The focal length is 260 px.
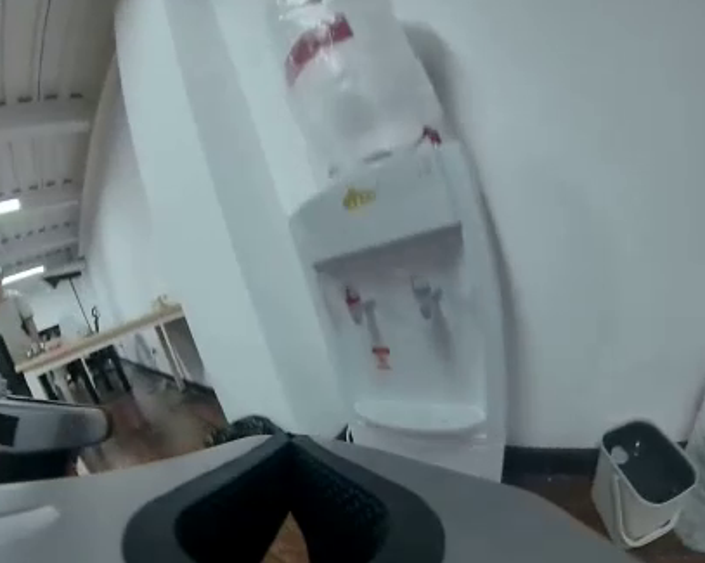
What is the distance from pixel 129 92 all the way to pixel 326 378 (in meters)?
1.533

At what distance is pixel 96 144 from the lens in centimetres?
168.0

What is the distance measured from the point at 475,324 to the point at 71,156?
3.974 metres

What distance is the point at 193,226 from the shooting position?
0.739 meters

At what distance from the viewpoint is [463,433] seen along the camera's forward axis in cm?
39.1

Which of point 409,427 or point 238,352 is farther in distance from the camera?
point 238,352

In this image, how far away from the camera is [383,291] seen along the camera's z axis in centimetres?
43.5

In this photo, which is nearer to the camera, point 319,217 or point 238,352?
point 319,217

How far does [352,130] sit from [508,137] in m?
0.352

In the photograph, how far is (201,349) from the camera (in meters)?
0.903

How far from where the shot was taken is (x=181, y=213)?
76.0cm

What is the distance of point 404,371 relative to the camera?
0.452 m

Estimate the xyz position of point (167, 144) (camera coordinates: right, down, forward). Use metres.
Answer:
(-0.611, -0.501, 0.720)

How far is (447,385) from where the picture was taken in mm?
420

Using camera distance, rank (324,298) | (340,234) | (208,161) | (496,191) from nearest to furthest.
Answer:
(340,234)
(324,298)
(496,191)
(208,161)

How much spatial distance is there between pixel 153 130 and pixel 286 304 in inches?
33.23

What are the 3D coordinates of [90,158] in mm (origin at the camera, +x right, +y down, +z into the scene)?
(-2679, -1455, 1840)

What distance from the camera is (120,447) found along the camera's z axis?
1.045 meters

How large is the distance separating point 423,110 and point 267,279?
0.571 m

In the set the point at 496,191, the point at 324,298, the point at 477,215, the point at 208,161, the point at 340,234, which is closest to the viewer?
the point at 477,215

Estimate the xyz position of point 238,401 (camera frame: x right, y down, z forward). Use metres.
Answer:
(-0.419, 0.451, 0.853)

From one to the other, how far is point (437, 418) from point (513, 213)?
1.479 ft

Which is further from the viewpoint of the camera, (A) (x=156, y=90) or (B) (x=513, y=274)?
(A) (x=156, y=90)
